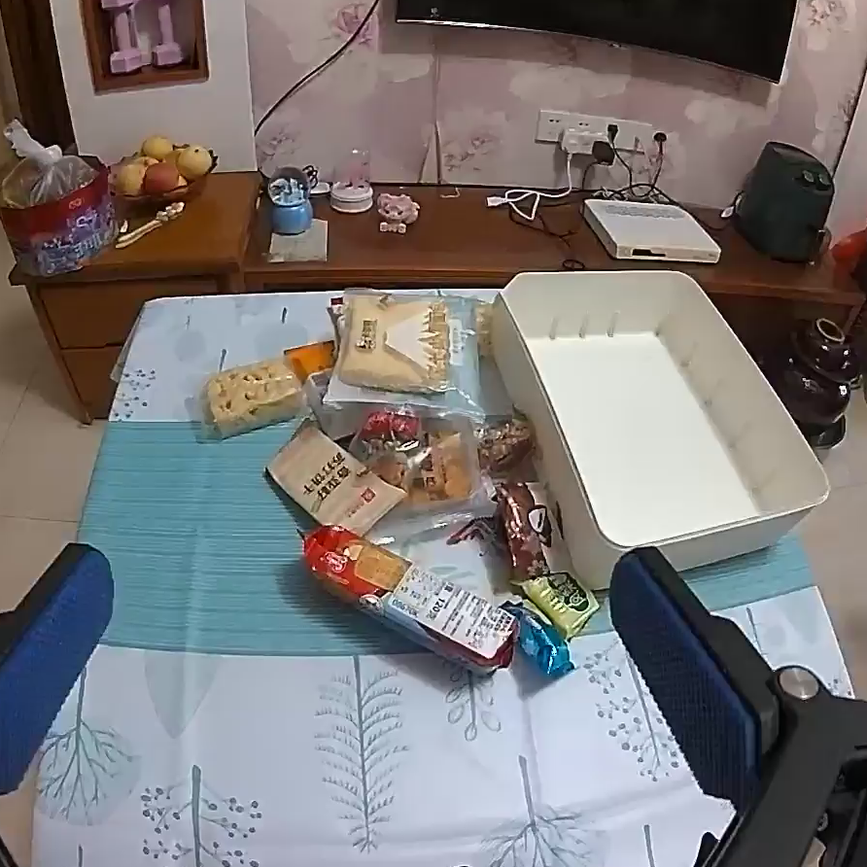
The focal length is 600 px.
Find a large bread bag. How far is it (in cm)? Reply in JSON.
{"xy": [392, 344], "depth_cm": 51.4}
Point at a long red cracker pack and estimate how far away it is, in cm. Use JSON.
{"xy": [404, 597], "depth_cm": 37.8}
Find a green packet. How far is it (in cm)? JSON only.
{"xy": [566, 597], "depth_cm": 41.1}
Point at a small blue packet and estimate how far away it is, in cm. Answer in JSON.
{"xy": [541, 641], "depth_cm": 37.5}
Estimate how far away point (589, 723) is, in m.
0.351
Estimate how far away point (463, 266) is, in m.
1.259
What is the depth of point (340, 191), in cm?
141.6
